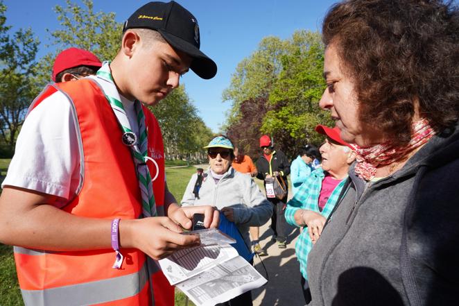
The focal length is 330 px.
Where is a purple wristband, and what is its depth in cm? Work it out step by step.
Location: (116, 243)
Edges: (114, 218), (118, 268)
Apparent size = √((118 − 114)² + (268 − 218)²) = 50 px
Actual size ≈ 12.3 cm
Depth = focal length × actual size ÷ apparent size = 330 × 12.3 ÷ 50 = 81.2 cm
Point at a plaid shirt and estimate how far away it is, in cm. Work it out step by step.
Location: (310, 204)
Edges: (303, 276), (321, 168)
Apparent size = √((321 − 303)² + (276 − 168)²) = 109 px
Actual size ≈ 55.3 cm
Depth = focal length × actual size ÷ apparent size = 330 × 55.3 ÷ 109 = 167.4 cm
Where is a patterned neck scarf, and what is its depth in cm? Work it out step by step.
Location: (127, 128)
Edges: (105, 62), (156, 214)
Apparent size = √((156 − 105)² + (214 − 62)²) = 160 px
Actual size ≈ 47.0 cm
Depth = focal length × actual size ÷ apparent size = 330 × 47.0 ÷ 160 = 96.9 cm
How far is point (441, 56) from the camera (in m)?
0.774
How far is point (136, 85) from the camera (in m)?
0.986
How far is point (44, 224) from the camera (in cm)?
77.1
